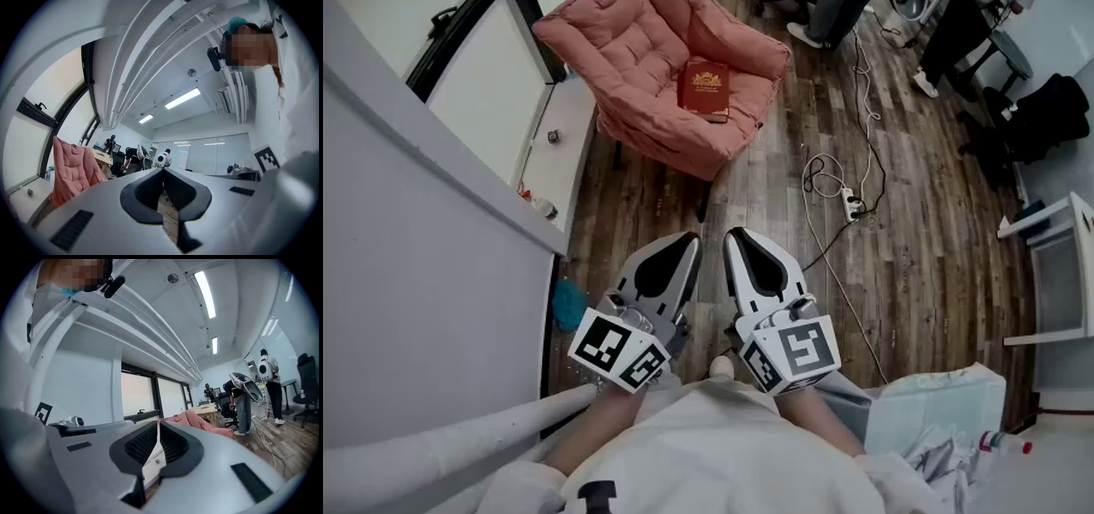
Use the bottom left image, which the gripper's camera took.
Prompt: Is point (214,412) or is the pink chair at (199,422) the farther one from the camera?
Response: Point (214,412)

Prompt: Is point (219,419) or is point (116,395) the farther one from the camera?
Response: Point (219,419)

Prompt: Is point (176,376) or is point (120,356) the farther one from the camera?
Response: Point (176,376)

Prompt: Is point (177,354) or is point (200,338) the farther one from the camera?
Response: Point (200,338)

Prompt: Estimate the distance that separates point (177,354) and the pink chair at (199,422). A rough figure will do. Don't use digits.
Response: One hundred forty centimetres

